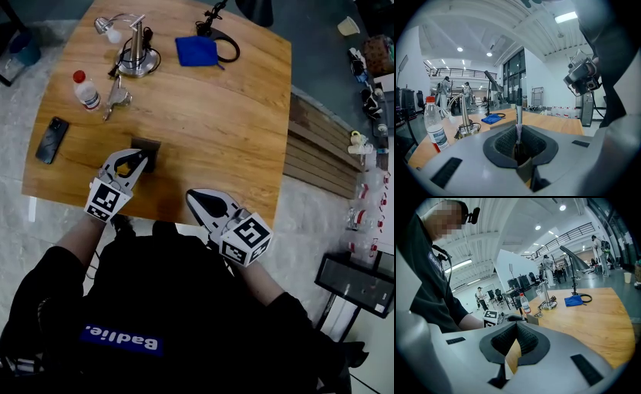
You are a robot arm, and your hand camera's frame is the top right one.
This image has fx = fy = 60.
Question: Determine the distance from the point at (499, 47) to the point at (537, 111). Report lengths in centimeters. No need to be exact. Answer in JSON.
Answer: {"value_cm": 532}

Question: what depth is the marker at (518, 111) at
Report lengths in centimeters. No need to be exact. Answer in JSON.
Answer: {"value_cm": 10}

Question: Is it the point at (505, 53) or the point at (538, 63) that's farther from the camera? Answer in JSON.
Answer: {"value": "point at (505, 53)"}

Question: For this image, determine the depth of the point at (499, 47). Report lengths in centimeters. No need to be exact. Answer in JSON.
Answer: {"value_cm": 366}

